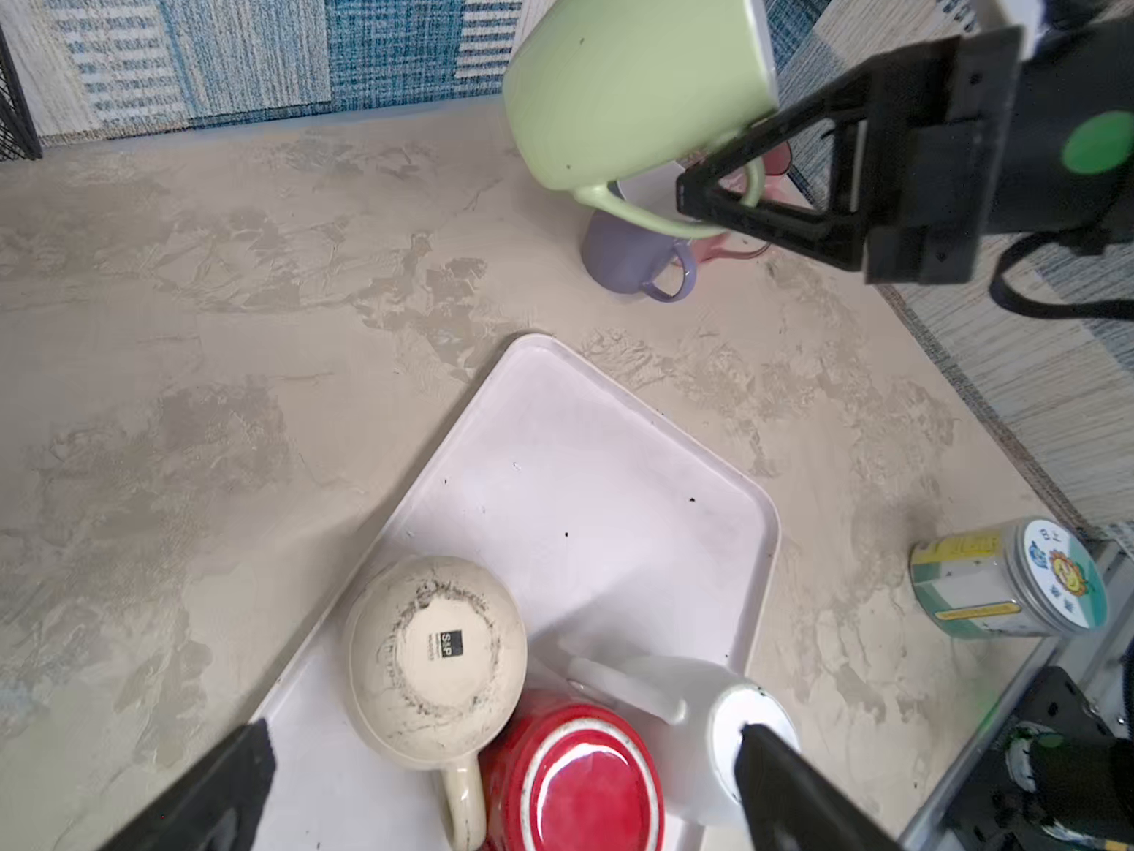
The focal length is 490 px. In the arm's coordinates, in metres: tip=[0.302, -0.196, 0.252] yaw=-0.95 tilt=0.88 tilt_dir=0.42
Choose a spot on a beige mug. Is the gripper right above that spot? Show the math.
Beige mug: pixel (432, 634)
Where the gripper would land: (423, 669)
Gap right in the image ~ 0.003 m
Gap up in the image ~ 0.015 m
Image right, in the arm's axes = (cos(yaw), sin(yaw)) = (cos(-0.95), sin(-0.95)) = (0.582, -0.813)
Image up, in the arm's axes = (-sin(yaw), cos(yaw)) = (0.813, 0.582)
Move = gap right * image right + gap up * image up = 0.003 * (0.582, -0.813) + 0.015 * (0.813, 0.582) = (0.014, 0.006) m
New position = tip + move = (0.302, -0.196) + (0.014, 0.006) = (0.316, -0.190) m
Length of the move = sqrt(0.014**2 + 0.006**2) = 0.015 m
Lined up (within 0.02 m)? 0.015 < 0.02, so yes
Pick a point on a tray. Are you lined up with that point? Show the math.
Tray: pixel (628, 537)
Where the gripper would land: (423, 669)
Gap right in the image ~ 0.161 m
Gap up in the image ~ 0.080 m
Image right, in the arm's axes = (cos(yaw), sin(yaw)) = (cos(-0.95), sin(-0.95)) = (0.582, -0.813)
Image up, in the arm's axes = (-sin(yaw), cos(yaw)) = (0.813, 0.582)
Move = gap right * image right + gap up * image up = 0.161 * (0.582, -0.813) + 0.080 * (0.813, 0.582) = (0.159, -0.084) m
New position = tip + move = (0.302, -0.196) + (0.159, -0.084) = (0.461, -0.280) m
Length of the move = sqrt(0.159**2 + (-0.084)**2) = 0.180 m
Lined up (within 0.02 m)? 0.180 >= 0.02, so no
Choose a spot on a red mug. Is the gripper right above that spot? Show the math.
Red mug: pixel (573, 799)
Where the gripper would land: (423, 669)
Gap right in the image ~ 0.073 m
Gap up in the image ~ -0.052 m
Image right, in the arm's axes = (cos(yaw), sin(yaw)) = (cos(-0.95), sin(-0.95)) = (0.582, -0.813)
Image up, in the arm's axes = (-sin(yaw), cos(yaw)) = (0.813, 0.582)
Move = gap right * image right + gap up * image up = 0.073 * (0.582, -0.813) + (-0.052) * (0.813, 0.582) = (0.000, -0.090) m
New position = tip + move = (0.302, -0.196) + (0.000, -0.090) = (0.302, -0.286) m
Length of the move = sqrt(0.000**2 + (-0.090)**2) = 0.090 m
Lined up (within 0.02 m)? 0.090 >= 0.02, so no
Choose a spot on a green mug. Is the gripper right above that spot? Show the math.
Green mug: pixel (637, 83)
Where the gripper would land: (423, 669)
Gap right in the image ~ 0.058 m
Gap up in the image ~ 0.200 m
Image right, in the arm's axes = (cos(yaw), sin(yaw)) = (cos(-0.95), sin(-0.95)) = (0.582, -0.813)
Image up, in the arm's axes = (-sin(yaw), cos(yaw)) = (0.813, 0.582)
Move = gap right * image right + gap up * image up = 0.058 * (0.582, -0.813) + 0.200 * (0.813, 0.582) = (0.196, 0.069) m
New position = tip + move = (0.302, -0.196) + (0.196, 0.069) = (0.498, -0.127) m
Length of the move = sqrt(0.196**2 + 0.069**2) = 0.208 m
Lined up (within 0.02 m)? 0.208 >= 0.02, so no
